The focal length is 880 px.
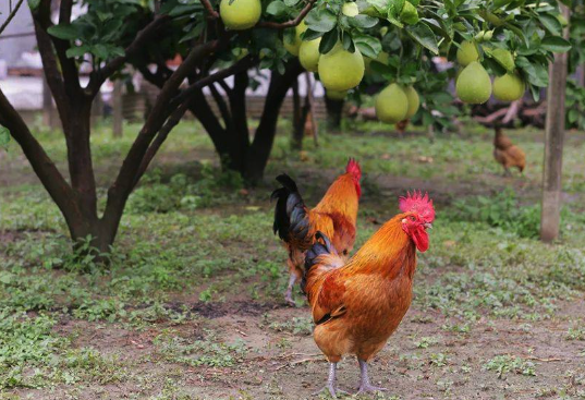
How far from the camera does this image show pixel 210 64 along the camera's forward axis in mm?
6474

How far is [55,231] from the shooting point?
23.7ft

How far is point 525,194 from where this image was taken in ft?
32.1

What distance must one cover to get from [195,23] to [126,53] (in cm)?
52

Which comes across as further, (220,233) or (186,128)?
(186,128)

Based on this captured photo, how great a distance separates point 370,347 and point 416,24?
148cm

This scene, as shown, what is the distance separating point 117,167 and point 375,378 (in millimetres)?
6874

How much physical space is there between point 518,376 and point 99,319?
2284mm

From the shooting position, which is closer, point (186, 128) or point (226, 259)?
point (226, 259)

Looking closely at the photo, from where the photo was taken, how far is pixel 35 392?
3840mm

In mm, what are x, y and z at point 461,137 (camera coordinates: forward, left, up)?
(14836, -2858, 1051)

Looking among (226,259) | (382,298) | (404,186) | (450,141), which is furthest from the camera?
(450,141)

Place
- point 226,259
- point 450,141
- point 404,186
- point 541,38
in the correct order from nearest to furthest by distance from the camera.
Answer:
point 541,38, point 226,259, point 404,186, point 450,141

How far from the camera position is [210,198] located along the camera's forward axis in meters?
8.58

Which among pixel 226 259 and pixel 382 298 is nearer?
pixel 382 298

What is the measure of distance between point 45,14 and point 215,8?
1141 millimetres

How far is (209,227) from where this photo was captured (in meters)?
7.37

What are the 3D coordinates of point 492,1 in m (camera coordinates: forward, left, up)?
(4.18, -0.96, 0.95)

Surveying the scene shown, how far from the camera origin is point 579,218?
8.31 meters

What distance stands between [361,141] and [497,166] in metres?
2.95

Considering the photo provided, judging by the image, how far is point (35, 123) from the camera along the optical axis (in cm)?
1525

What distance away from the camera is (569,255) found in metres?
6.40

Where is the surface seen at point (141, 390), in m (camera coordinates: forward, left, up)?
(3.94, 0.67, -0.85)
